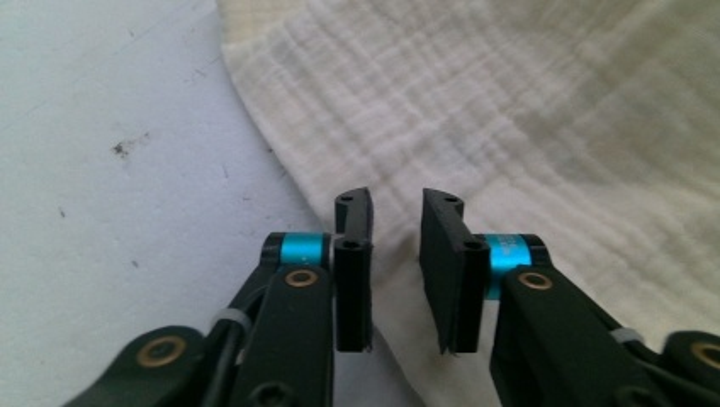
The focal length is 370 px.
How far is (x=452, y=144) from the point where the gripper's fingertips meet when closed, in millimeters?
34

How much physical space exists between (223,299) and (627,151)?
0.454 feet

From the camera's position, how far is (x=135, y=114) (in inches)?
5.32

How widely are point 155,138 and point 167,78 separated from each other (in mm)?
28

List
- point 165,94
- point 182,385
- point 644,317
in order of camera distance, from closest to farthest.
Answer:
point 182,385 → point 644,317 → point 165,94

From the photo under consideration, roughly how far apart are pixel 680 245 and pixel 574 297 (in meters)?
0.061

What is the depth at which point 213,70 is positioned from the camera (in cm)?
14.5

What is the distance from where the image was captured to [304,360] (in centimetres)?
5.4

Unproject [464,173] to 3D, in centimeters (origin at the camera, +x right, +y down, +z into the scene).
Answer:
(3.2, -0.9, 11.4)

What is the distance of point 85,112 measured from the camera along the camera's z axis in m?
0.135

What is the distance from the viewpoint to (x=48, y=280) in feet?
0.356

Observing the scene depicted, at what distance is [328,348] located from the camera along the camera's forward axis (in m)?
0.057

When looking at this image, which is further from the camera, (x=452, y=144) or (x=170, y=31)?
(x=170, y=31)

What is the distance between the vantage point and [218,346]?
0.202 feet

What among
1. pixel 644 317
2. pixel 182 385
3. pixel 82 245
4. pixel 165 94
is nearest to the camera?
pixel 182 385

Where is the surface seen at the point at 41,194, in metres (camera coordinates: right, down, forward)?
(-0.105, -0.003, 0.121)

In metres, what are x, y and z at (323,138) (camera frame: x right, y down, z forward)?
(-0.013, -0.023, 0.131)

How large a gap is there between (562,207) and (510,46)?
0.078 m

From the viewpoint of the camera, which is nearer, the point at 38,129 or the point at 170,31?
the point at 38,129

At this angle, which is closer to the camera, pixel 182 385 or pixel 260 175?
pixel 182 385

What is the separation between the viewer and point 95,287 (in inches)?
4.25

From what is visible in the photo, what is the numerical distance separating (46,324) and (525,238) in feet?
0.428

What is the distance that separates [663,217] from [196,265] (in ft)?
0.457

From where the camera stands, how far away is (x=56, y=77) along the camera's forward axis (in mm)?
142

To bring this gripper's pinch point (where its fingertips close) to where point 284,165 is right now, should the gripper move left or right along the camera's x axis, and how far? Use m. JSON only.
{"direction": "left", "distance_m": 0.036}

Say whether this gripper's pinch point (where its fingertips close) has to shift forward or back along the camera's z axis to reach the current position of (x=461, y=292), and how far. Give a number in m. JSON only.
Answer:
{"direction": "back", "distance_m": 0.039}

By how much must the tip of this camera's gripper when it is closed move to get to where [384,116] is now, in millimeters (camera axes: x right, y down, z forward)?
(-2, -36, 8)
